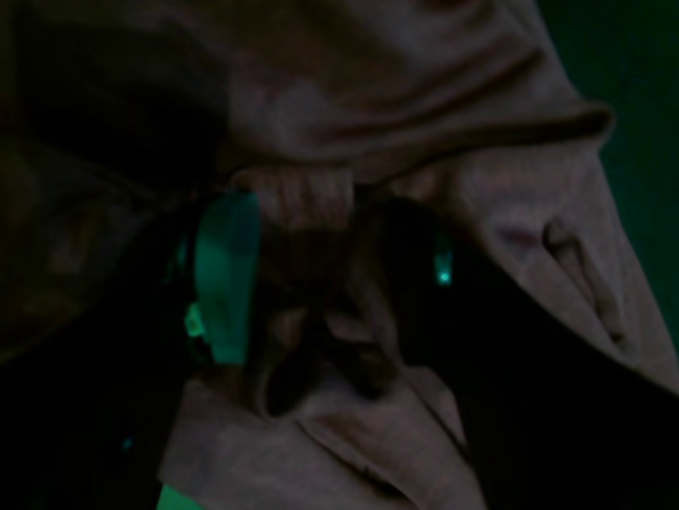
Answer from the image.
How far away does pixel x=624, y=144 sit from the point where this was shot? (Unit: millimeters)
134
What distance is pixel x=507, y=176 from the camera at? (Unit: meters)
0.105
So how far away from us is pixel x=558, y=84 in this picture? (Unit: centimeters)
10.2
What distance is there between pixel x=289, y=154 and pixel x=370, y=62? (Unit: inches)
1.2
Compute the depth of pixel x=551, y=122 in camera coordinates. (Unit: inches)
4.1
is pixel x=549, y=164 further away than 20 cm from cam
no
